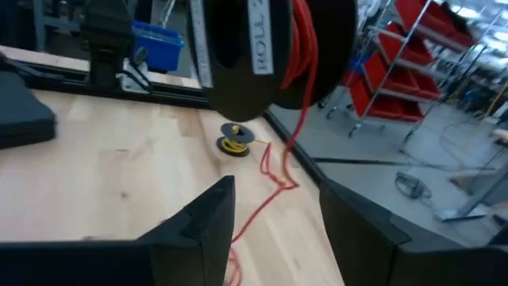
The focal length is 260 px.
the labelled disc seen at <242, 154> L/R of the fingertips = Left
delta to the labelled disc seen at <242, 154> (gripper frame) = Left by 0.035 m, then down by 0.134 m, then forward by 0.356 m
